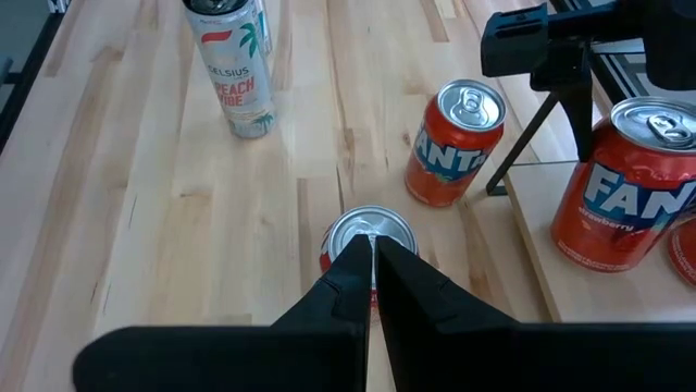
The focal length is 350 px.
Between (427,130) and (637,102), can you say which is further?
(427,130)

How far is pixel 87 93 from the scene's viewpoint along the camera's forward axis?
429mm

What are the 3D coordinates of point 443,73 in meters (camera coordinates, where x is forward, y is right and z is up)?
(0.465, 0.128, 0.158)

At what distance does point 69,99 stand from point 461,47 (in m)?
0.508

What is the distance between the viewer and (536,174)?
13.30 inches

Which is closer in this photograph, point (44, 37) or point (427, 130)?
point (427, 130)

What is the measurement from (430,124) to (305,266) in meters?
0.170

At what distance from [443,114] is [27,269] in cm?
39.3

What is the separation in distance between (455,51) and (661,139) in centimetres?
33.3

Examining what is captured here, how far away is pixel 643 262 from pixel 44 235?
546mm

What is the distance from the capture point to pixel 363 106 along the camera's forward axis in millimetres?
433

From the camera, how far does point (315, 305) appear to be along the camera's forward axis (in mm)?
64

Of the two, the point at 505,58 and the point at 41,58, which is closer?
the point at 505,58

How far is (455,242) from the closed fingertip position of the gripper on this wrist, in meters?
0.262

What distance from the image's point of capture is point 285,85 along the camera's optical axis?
0.445m

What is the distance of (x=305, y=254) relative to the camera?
33.9 cm

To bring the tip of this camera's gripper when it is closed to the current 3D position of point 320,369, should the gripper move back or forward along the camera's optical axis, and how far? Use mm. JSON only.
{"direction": "back", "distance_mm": 74}

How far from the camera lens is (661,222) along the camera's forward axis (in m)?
0.227

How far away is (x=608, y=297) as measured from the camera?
28.2 centimetres

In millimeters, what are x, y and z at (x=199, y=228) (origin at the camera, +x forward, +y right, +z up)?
(348, -144, -34)

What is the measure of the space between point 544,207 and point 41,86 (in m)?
0.583

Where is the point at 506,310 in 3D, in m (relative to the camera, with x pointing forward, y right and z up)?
(0.319, 0.146, -0.106)

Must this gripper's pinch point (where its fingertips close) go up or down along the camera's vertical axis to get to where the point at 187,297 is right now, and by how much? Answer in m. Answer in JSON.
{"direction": "down", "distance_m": 0.075}

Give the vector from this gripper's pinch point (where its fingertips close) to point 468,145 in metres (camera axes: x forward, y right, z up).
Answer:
(0.162, 0.083, 0.055)

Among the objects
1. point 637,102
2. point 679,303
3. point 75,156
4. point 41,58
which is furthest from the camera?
point 41,58

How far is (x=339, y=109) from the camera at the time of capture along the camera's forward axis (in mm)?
429

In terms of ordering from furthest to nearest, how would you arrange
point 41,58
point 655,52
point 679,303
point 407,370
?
point 41,58, point 679,303, point 655,52, point 407,370
